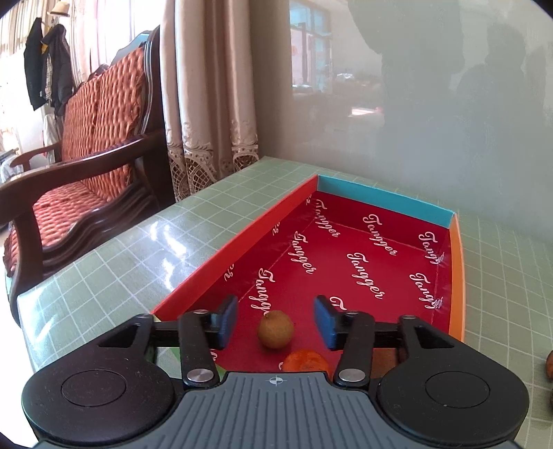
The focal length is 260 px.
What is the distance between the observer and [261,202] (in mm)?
366

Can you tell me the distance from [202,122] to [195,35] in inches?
7.81

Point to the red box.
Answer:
(242,238)

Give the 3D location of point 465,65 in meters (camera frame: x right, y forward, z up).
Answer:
(0.309, 0.262, 0.283)

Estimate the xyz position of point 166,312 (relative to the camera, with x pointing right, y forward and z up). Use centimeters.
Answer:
(-6.6, 14.0, -4.4)

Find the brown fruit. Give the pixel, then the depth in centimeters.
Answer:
(275, 329), 16.7 centimeters

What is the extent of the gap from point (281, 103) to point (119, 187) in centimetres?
54.1

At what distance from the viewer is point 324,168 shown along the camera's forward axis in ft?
1.734

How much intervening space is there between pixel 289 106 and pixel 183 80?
0.235m

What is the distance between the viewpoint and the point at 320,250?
0.271m

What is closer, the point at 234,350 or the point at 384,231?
the point at 234,350

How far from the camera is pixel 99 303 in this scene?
0.678 feet

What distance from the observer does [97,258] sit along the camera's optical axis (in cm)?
25.9

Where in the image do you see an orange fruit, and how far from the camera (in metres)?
(306, 361), 0.145 metres

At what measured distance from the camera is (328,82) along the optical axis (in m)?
0.431

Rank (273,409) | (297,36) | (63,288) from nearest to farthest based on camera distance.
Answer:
1. (273,409)
2. (63,288)
3. (297,36)

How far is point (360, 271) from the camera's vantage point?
0.243 meters

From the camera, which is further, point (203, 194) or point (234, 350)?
point (203, 194)

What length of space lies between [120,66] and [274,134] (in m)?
0.610

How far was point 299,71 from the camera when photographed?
452 millimetres
